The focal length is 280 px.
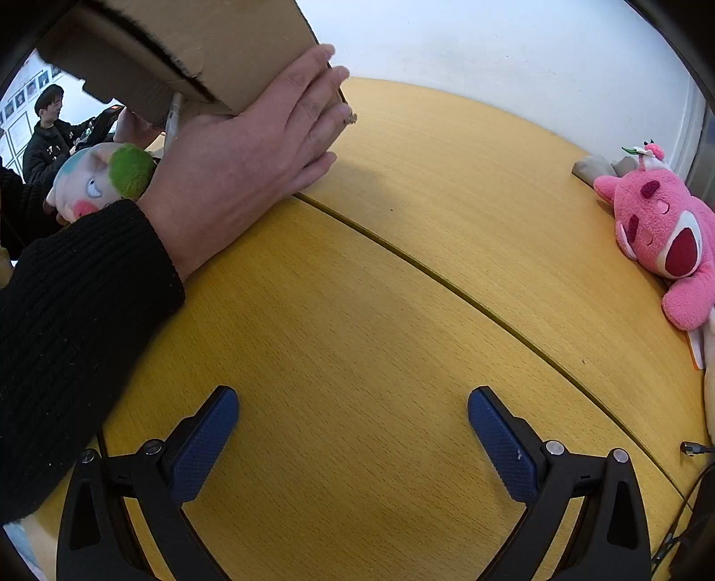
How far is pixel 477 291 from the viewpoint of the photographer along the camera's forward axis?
0.492 ft

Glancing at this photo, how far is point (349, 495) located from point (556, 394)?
0.114 m

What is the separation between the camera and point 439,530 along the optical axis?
77 mm

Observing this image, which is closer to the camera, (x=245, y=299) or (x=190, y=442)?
(x=190, y=442)

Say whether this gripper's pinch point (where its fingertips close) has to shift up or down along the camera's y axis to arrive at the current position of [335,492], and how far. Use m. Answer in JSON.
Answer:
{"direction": "down", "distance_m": 0.035}

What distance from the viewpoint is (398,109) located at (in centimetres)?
40.3

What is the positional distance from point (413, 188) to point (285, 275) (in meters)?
0.137

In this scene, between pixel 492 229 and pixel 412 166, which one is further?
pixel 412 166

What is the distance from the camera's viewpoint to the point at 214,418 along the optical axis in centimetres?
8.3

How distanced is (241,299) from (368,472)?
10.9cm

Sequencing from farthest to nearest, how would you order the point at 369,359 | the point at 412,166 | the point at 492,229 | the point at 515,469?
the point at 412,166, the point at 492,229, the point at 369,359, the point at 515,469

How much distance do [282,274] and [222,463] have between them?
0.108 meters

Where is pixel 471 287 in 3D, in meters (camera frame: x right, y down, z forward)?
(0.069, -0.011, 0.152)

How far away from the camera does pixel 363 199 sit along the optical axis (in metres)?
0.203

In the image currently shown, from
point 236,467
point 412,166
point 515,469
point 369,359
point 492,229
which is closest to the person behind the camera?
point 515,469

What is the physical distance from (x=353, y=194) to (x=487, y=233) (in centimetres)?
11.0

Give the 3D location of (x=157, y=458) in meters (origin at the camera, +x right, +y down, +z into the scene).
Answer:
(-0.056, 0.043, 0.054)

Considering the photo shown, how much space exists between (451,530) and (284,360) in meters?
0.105

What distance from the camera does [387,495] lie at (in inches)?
3.45

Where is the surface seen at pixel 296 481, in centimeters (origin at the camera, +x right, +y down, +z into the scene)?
(-2.2, 6.8, 9.0)

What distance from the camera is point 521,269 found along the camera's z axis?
0.162 meters

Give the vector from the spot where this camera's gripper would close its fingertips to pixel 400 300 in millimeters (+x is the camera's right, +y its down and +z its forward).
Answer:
(24, -40, 17)

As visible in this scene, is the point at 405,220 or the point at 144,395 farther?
the point at 405,220

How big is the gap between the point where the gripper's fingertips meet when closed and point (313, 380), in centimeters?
2.3

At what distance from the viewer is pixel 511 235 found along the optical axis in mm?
184

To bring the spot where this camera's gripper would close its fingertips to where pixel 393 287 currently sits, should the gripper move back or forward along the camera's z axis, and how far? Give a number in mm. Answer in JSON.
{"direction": "forward", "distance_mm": 22}

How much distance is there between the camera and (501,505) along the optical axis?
0.079 m
